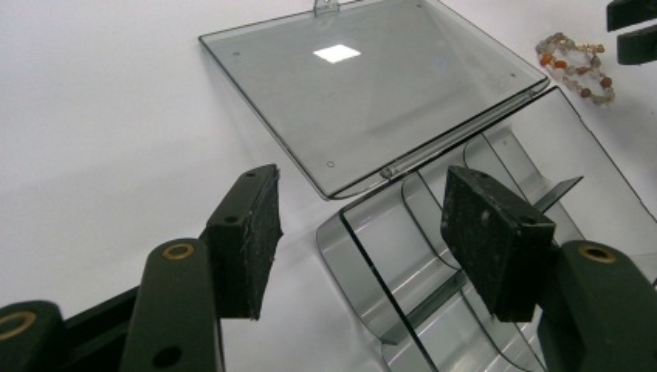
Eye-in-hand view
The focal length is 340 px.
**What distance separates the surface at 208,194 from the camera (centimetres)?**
16.4

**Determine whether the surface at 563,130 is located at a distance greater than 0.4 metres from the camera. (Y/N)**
N

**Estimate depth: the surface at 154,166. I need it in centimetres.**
16.0

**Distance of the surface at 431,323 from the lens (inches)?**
7.0

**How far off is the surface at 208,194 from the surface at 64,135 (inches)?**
2.7

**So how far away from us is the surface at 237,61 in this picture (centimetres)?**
19.3

